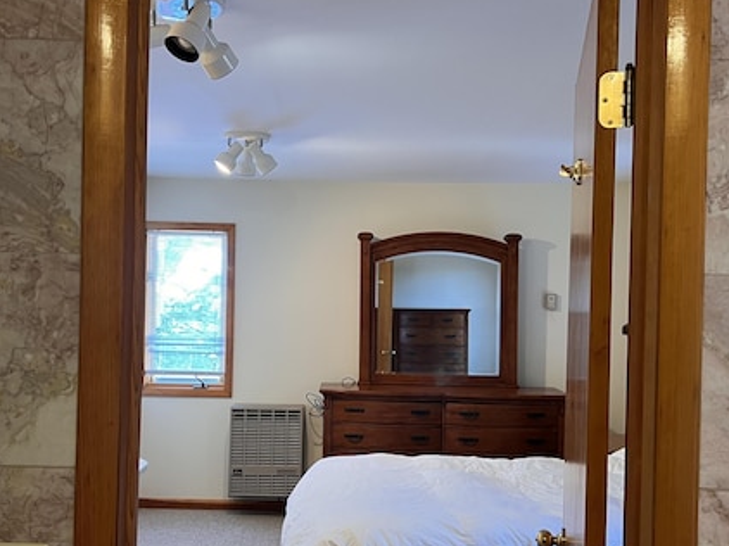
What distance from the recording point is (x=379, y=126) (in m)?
3.70

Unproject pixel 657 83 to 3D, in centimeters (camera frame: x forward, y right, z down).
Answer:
(105, 41, -27)

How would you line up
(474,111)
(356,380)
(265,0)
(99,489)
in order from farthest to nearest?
(356,380) → (474,111) → (265,0) → (99,489)

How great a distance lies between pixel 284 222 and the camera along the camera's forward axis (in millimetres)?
5196

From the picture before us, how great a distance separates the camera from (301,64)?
281 cm

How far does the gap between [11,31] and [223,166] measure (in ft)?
9.61

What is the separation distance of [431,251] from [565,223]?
983 millimetres

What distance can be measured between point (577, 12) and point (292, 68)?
1.08m

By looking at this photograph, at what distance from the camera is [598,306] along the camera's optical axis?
1.26 m

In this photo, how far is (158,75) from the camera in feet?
9.63

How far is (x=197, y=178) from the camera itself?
5183mm

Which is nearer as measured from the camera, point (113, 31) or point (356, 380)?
point (113, 31)

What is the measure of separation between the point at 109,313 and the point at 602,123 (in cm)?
82

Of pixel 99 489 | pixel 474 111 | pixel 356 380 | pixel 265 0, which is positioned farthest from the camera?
pixel 356 380

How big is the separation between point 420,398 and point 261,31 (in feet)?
9.46

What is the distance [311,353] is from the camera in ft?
16.9

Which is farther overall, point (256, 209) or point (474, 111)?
point (256, 209)

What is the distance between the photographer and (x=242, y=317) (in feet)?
16.9

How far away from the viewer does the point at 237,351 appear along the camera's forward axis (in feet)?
16.9

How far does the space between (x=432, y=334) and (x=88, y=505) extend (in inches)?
165

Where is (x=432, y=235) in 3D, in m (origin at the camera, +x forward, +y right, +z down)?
(5.09, 0.48, -0.26)

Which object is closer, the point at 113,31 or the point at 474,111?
the point at 113,31

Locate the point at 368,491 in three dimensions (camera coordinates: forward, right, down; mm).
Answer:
(2898, 17, 899)
